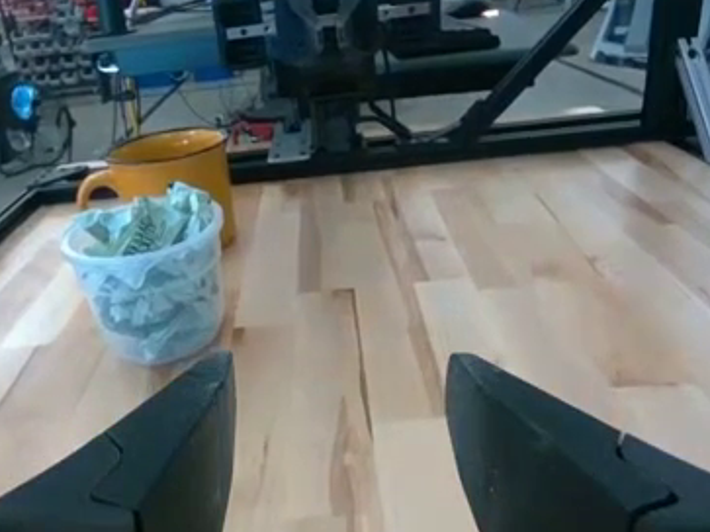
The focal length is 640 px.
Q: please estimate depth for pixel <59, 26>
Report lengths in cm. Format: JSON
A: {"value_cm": 371.5}
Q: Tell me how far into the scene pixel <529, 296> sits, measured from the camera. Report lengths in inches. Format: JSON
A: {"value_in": 19.0}
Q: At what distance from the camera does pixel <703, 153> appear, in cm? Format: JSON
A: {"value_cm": 74.0}
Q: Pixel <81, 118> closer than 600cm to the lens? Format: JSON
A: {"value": true}
